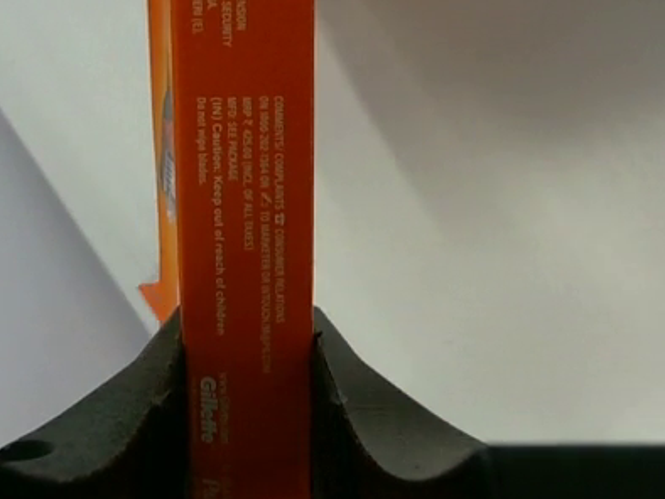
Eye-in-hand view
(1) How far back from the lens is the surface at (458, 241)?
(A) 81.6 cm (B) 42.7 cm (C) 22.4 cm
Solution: C
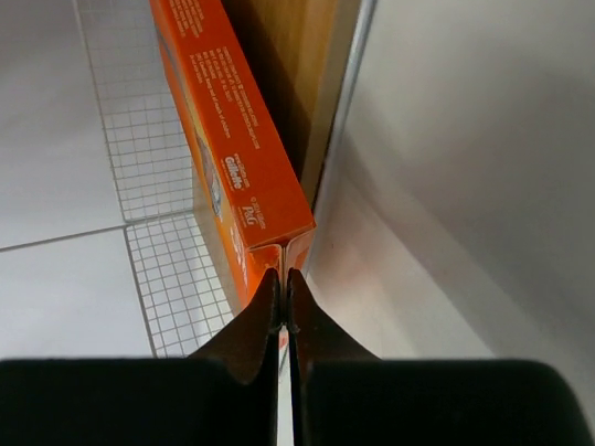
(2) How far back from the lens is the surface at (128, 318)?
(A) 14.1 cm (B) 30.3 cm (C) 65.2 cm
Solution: C
